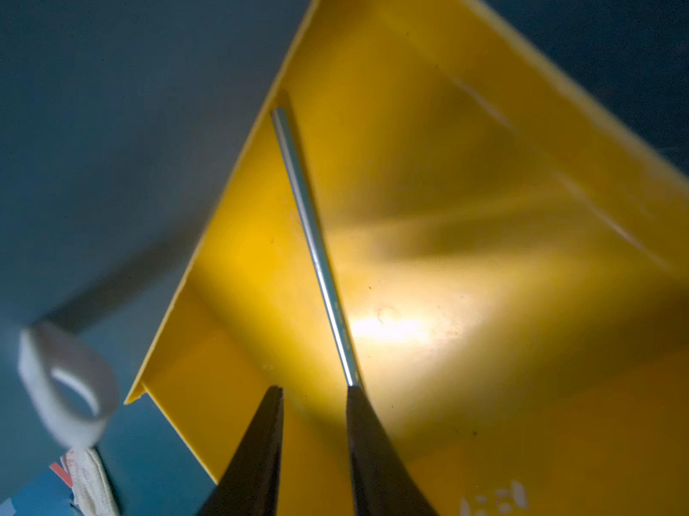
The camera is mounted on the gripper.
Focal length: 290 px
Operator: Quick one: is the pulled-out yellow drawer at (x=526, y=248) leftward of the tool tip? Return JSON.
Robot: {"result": false}
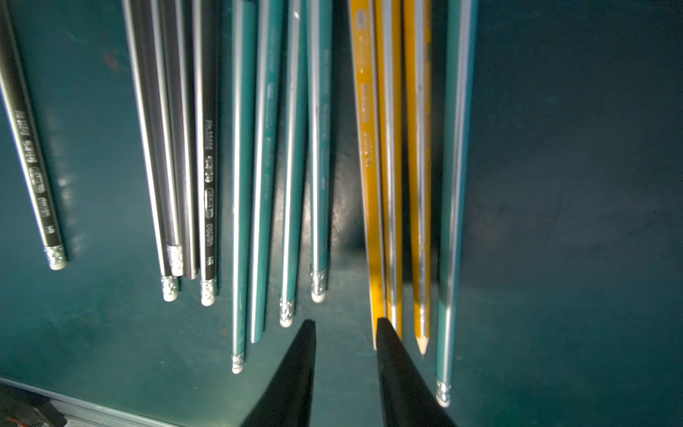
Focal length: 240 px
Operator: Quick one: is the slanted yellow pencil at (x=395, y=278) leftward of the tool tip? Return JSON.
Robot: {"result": false}
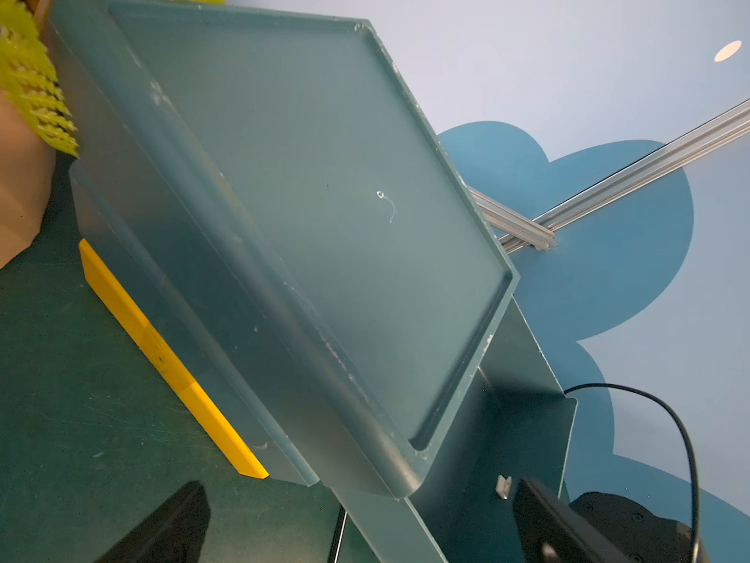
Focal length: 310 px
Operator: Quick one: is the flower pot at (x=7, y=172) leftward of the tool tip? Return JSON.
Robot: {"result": true}
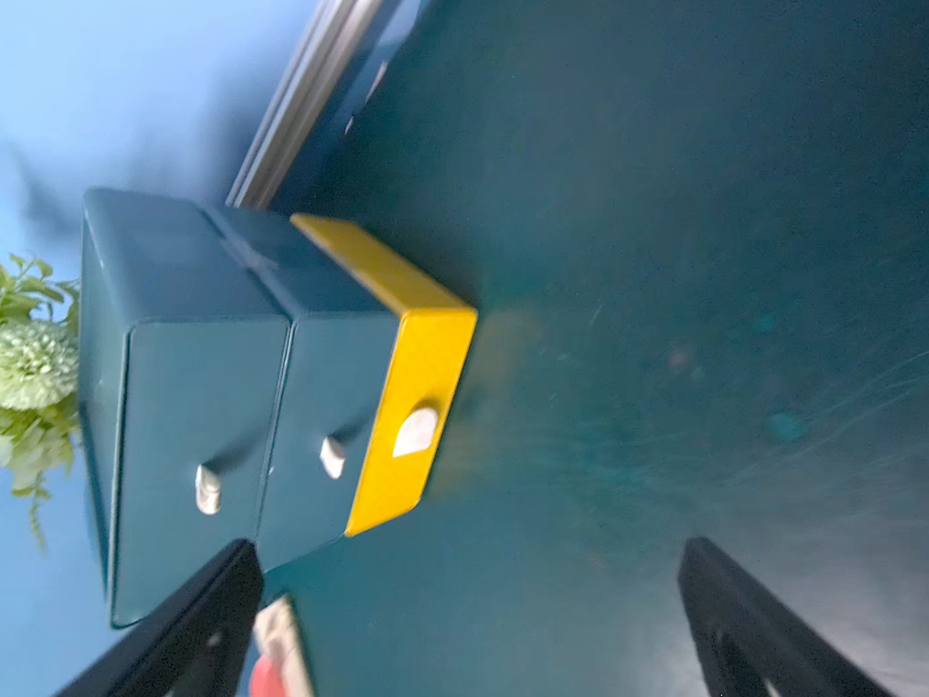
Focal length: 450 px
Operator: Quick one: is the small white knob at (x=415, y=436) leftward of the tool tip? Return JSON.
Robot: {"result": true}
